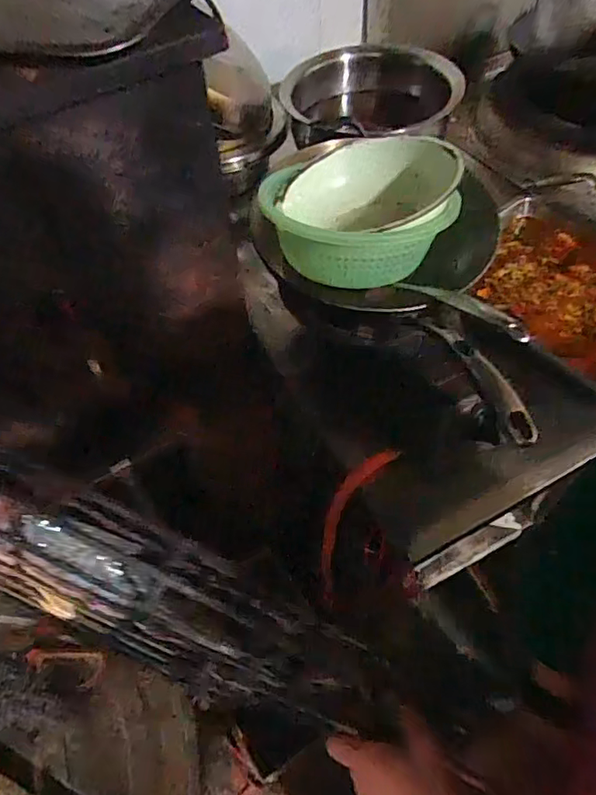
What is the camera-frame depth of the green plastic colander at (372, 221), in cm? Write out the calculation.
Opposite edges: (256, 204), (462, 204)
True size across the view ≈ 26.8 cm
Apparent size = 462 - 256 = 206 px
Focal length ≈ 530 px
Distance from the camera = focal length · true size / apparent size = 530 · 26.8 / 206 = 69.0 cm
